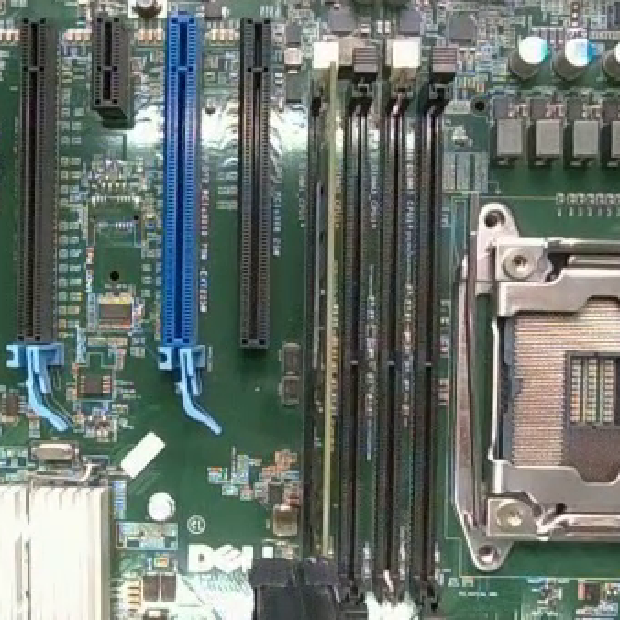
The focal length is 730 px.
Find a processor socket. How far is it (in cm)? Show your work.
Location: (591, 420)
Edge pixels: (591, 540), (597, 241)
Apparent size = √((597 − 591)² + (540 − 241)²) = 299 px
Actual size ≈ 8.3 cm
Depth = focal length × actual size / apparent size = 730 × 8.3 / 299 = 20.3 cm
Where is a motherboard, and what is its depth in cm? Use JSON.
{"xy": [334, 200], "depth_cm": 20.1}
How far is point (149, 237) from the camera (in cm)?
20.6
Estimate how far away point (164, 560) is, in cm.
20.6
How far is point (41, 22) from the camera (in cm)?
19.6
